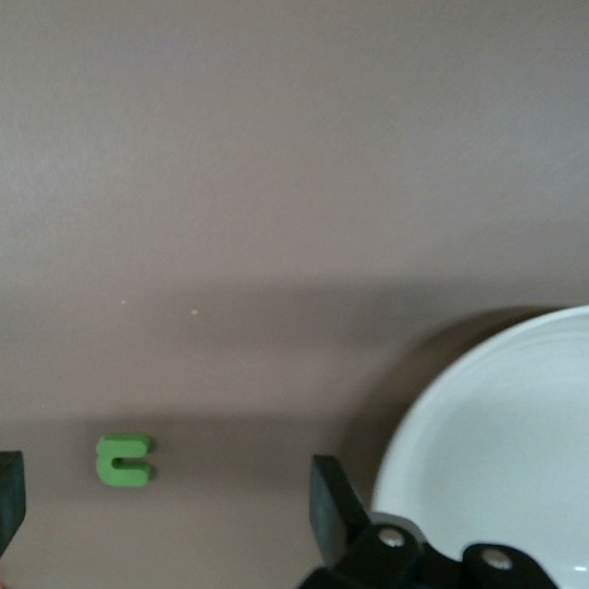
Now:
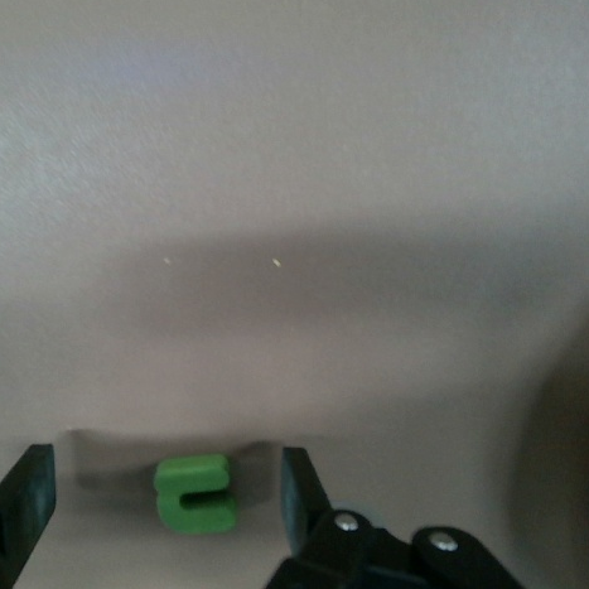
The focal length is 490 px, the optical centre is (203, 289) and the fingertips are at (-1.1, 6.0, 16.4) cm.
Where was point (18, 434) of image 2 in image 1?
[6, 407]
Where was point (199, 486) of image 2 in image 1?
[126, 454]
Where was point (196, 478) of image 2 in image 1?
[125, 448]
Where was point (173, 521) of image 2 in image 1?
[105, 475]
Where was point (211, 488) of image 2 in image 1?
[133, 456]
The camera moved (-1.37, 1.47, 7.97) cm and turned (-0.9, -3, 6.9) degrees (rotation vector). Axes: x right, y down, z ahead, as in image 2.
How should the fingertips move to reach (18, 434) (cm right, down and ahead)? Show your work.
Same point in image 1: (6, 407)
Lens distortion: small
Without the rotation = (6, 407) rotated by (0.9, 3, -6.9) degrees = (51, 418)
Disparity in x = 51 - 18 = 33 px
Pixels from centre = 51 - 203 = -152 px
Depth = (focal length * move right - pixels from centre * move ahead) / disparity = (490 * (-1.37) - (-152) * 7.97) / 33 = (-671.3 - (-1211.44)) / 33 = 540.14 / 33 = 16.4 cm
Right of the camera = (x - centre x) * depth / focal length = (18 - 203) * 16.4 / 490 = -6.2 cm
Down from the camera = (y - centre y) * depth / focal length = (434 - 289) * 16.4 / 490 = 4.9 cm
Offset = (right, down, depth) - fingertips = (-6.2, 4.9, 16.4) - (-1.1, 6.0, 16.4) = (-5.1, -1.1, 0.0) cm
Is that point where the fingertips would close? no
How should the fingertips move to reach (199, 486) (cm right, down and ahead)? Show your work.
Same point in image 1: (126, 454)
Lens distortion: small
Without the rotation = (126, 454) rotated by (0.9, 3, -6.9) degrees = (172, 451)
Disparity in y = 451 - 486 = -35 px
Pixels from centre = 451 - 289 = 162 px
Depth = (focal length * move down - pixels from centre * move ahead) / disparity = (490 * 1.47 - 162 * 7.97) / (-35) = (720.3 - 1291.14) / (-35) = -570.84 / (-35) = 16.3 cm
Right of the camera = (x - centre x) * depth / focal length = (199 - 203) * 16.3 / 490 = -0.1 cm
Down from the camera = (y - centre y) * depth / focal length = (486 - 289) * 16.3 / 490 = 6.6 cm
Offset = (right, down, depth) - fingertips = (-0.1, 6.6, 16.3) - (-1.1, 6.0, 16.4) = (1.0, 0.6, -0.1) cm
Is that point where the fingertips would close? yes
